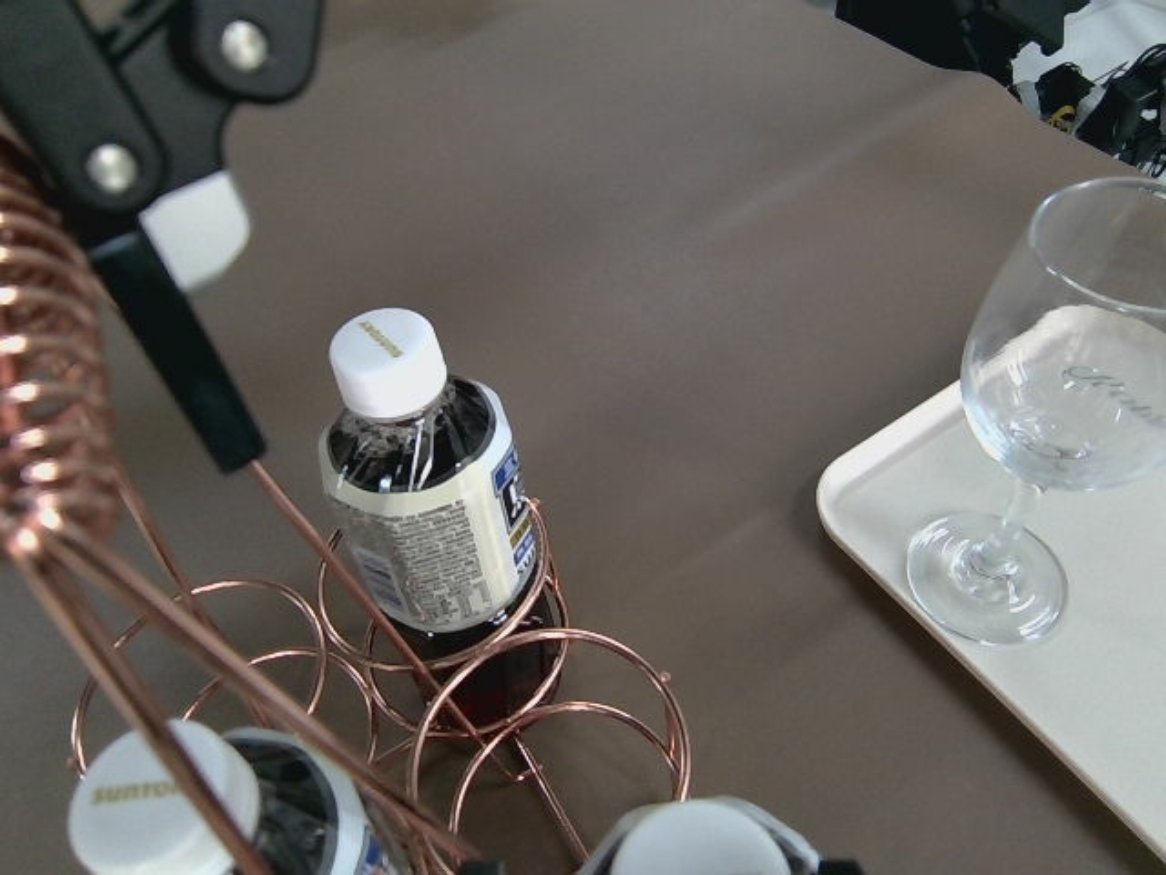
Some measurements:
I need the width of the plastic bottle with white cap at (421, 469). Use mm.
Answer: 57
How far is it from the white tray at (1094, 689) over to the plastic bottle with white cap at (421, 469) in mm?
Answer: 301
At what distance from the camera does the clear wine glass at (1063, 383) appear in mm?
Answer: 254
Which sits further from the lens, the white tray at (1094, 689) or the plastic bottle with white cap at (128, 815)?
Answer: white tray
